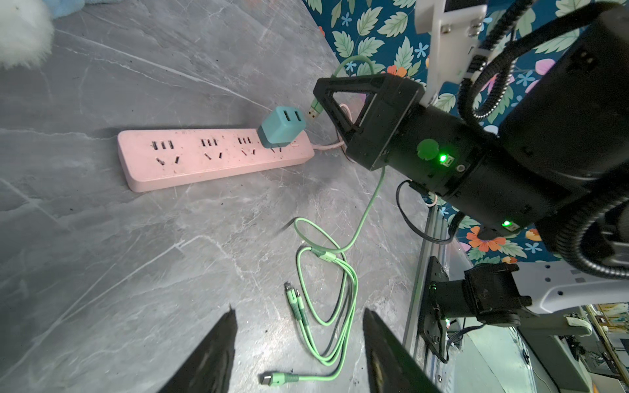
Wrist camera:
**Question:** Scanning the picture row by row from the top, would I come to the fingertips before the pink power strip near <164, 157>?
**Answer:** no

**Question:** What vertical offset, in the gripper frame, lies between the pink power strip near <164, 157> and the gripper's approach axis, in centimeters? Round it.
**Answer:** up 3 centimeters

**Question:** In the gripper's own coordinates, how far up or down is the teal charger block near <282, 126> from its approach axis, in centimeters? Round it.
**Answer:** up 4 centimeters

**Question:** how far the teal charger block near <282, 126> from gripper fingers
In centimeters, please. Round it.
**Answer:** 19 centimeters

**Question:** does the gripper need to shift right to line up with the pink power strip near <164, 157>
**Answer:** no

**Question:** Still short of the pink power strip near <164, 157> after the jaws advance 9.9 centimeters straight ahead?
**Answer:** yes

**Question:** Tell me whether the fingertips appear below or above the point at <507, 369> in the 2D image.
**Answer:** above

